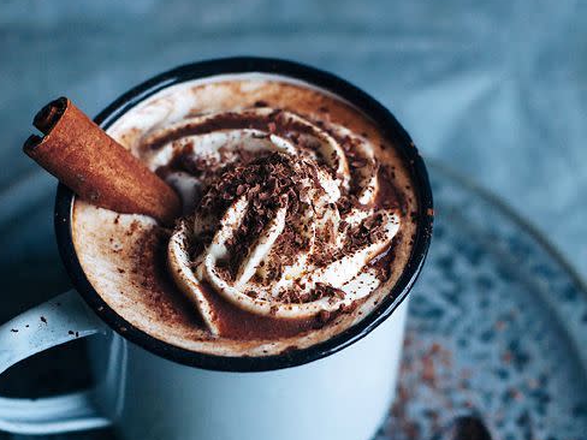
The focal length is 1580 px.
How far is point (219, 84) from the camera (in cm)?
39.4
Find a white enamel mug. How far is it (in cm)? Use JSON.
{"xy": [214, 390], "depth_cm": 35.9}
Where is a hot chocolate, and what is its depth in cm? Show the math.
Position in the image: (253, 218)
Edges: (79, 259), (409, 182)
Size in the image = sqrt((409 - 79)^2 + (259 - 182)^2) = 339 px
Physical size ≈ 7.9 cm
Distance = focal length * physical size / size in the image = 1580 * 7.9 / 339 = 36.8 cm
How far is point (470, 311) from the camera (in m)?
0.444
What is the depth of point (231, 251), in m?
0.365
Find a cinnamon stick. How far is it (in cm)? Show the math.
Position in the image: (98, 164)
Edges: (33, 120), (176, 218)
Size in the image = sqrt((176 - 33)^2 + (218 - 120)^2) = 173 px
Physical size ≈ 3.9 cm
Distance = focal length * physical size / size in the image = 1580 * 3.9 / 173 = 35.6 cm
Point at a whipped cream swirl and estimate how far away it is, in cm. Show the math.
Position in the image: (272, 214)
Edges: (144, 144), (380, 272)
Size in the image = sqrt((380 - 144)^2 + (272 - 144)^2) = 268 px
Physical size ≈ 6.2 cm
Distance = focal length * physical size / size in the image = 1580 * 6.2 / 268 = 36.6 cm
